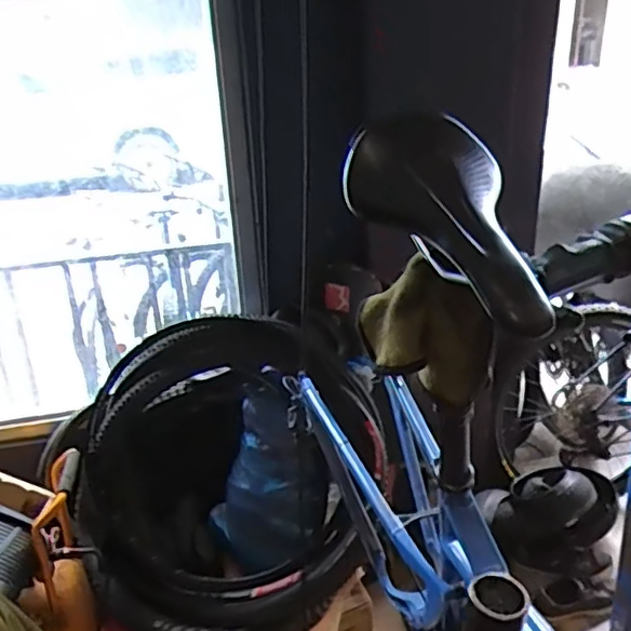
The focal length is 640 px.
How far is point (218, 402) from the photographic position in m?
1.643

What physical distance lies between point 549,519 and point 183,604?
1.034 m

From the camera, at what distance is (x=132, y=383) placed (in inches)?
58.41

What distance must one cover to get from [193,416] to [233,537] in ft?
1.049

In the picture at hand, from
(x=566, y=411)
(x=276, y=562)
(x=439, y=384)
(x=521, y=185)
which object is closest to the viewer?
(x=439, y=384)

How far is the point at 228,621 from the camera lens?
4.741 ft

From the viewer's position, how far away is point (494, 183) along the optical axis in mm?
581

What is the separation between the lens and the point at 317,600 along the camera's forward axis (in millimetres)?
1437

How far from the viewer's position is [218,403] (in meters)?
1.648

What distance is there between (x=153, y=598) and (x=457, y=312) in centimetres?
126.7

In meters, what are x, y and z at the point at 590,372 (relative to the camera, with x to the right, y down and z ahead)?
(0.895, 0.185, 2.076)

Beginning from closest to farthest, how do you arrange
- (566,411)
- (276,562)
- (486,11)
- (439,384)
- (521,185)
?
1. (439,384)
2. (486,11)
3. (276,562)
4. (521,185)
5. (566,411)

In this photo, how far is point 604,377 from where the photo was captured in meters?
2.085

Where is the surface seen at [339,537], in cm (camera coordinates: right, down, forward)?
(5.5, 50.5, 145.0)

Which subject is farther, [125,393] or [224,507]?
[224,507]

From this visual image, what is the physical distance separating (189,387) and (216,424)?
131 millimetres

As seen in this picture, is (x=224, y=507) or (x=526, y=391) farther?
(x=526, y=391)

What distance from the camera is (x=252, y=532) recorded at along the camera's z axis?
154.9 centimetres

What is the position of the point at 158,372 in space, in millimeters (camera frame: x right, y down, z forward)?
(-361, 130, 1465)

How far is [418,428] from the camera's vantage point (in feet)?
3.587

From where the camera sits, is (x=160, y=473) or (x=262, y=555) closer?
(x=262, y=555)

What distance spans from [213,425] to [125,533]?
0.334 m

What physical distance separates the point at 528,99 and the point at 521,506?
111.4 centimetres
